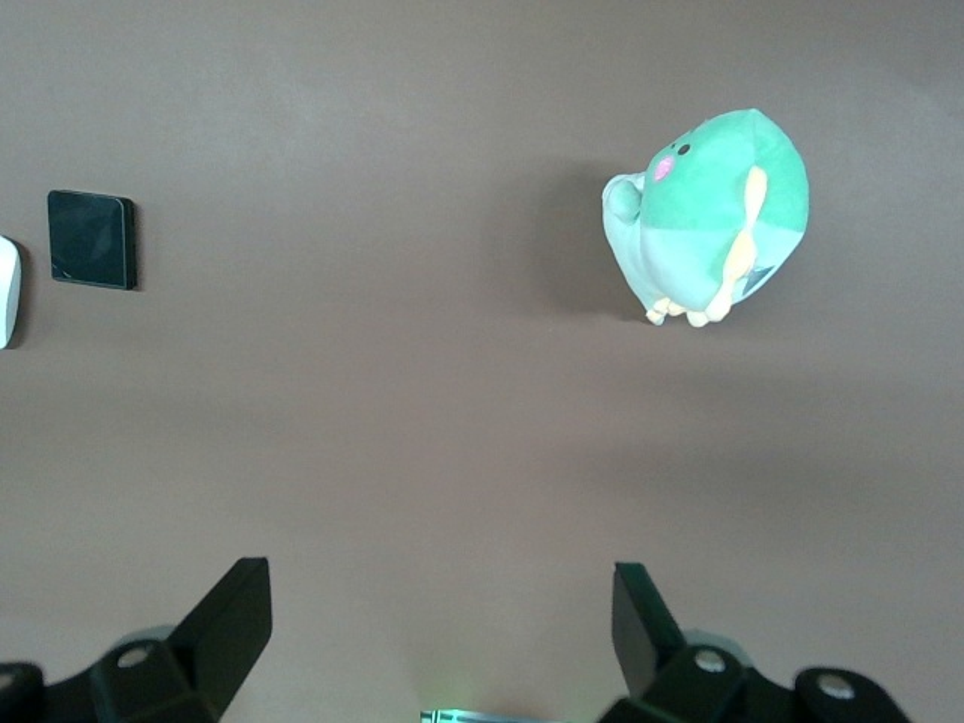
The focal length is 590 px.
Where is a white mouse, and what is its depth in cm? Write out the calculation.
Location: (8, 252)
Endpoints: (10, 241), (10, 341)
Size in pixels = 341 − 241 = 100 px
Actual size ≈ 9.9 cm
Distance from the camera = focal length × actual size ÷ size in pixels = 590 × 9.9 ÷ 100 = 58.4 cm
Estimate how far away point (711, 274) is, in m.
0.366
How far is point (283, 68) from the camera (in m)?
0.506
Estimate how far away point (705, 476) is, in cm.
58.0
